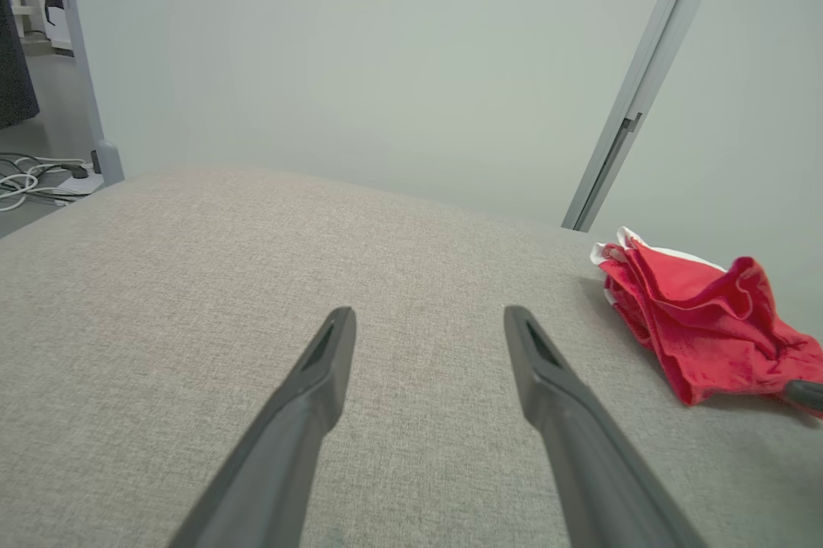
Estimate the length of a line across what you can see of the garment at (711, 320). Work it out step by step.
True size ~ 8.7 cm
Endpoints: (658, 359), (768, 279)
Size in the image = sqrt((768 - 658)**2 + (359 - 279)**2) = 136 px
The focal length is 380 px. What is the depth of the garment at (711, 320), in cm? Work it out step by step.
Distance from the camera = focal length * true size / size in the image = 380 * 8.7 / 136 = 24.3 cm
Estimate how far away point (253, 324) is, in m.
0.24
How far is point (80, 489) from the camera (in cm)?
15.2
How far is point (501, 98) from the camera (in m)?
0.69
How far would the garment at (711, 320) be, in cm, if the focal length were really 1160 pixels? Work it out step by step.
Distance from the camera = focal length * true size / size in the image = 1160 * 8.7 / 136 = 74.2 cm
